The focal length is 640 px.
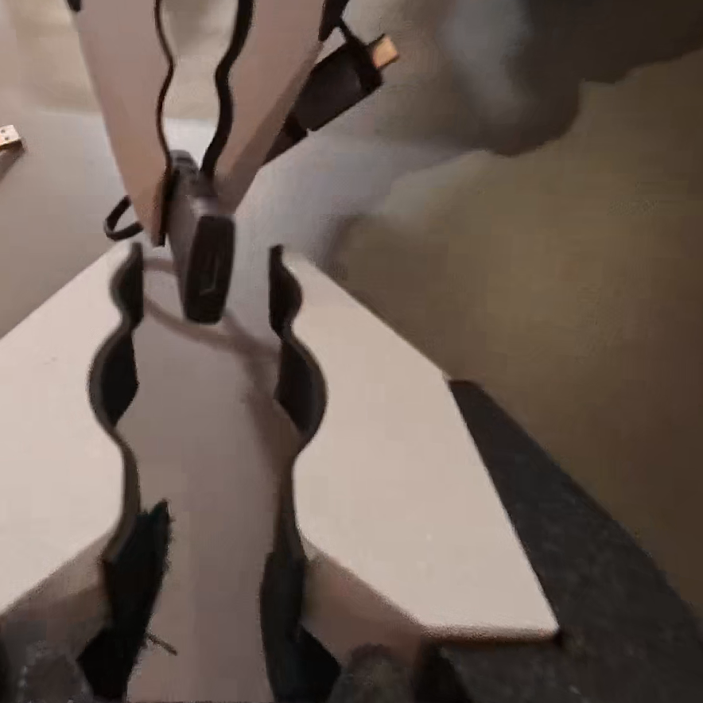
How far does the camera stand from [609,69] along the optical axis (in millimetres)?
261

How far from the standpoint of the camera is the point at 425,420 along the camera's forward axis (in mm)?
93

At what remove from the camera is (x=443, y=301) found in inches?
8.79

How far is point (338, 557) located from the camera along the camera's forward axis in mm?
72

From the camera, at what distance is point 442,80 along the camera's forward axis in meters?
0.272

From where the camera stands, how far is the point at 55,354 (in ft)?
0.298

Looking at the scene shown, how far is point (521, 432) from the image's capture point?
0.310ft

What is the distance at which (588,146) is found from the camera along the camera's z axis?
0.805ft
